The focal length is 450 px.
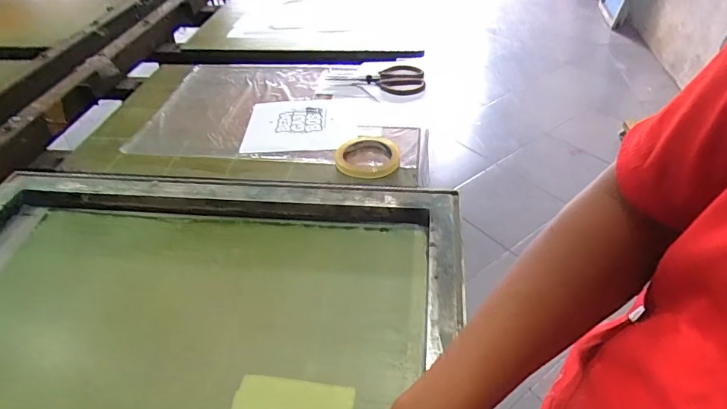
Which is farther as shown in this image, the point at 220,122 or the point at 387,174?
the point at 220,122

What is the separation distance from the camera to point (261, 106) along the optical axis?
85.2 cm

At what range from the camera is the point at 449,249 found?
527 mm

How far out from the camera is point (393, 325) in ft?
1.63

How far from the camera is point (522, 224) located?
2475 millimetres

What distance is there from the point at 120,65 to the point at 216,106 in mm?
285

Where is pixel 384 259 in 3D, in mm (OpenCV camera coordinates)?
(26, 68, 561)

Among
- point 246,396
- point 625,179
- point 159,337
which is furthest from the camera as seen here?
point 159,337

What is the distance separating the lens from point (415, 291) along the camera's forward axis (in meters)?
0.53

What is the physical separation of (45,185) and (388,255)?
50.7 centimetres

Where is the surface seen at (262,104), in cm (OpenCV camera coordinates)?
(-19.0, -18.9, 85.4)

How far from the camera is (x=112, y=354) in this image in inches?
19.17

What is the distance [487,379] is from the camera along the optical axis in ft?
1.01

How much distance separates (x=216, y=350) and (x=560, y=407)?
330mm

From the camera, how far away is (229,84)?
3.014ft

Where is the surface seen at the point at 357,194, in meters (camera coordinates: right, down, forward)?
(-0.008, -0.013, 0.610)

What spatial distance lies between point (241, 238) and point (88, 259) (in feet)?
0.65

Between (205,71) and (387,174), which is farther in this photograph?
(205,71)

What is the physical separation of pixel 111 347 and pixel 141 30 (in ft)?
2.57

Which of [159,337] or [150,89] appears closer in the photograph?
[159,337]

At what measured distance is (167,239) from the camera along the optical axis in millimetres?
604

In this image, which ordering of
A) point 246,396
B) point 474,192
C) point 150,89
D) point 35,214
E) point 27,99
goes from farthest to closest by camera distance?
point 474,192 > point 150,89 > point 27,99 > point 35,214 > point 246,396

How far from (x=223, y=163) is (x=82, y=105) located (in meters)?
0.35
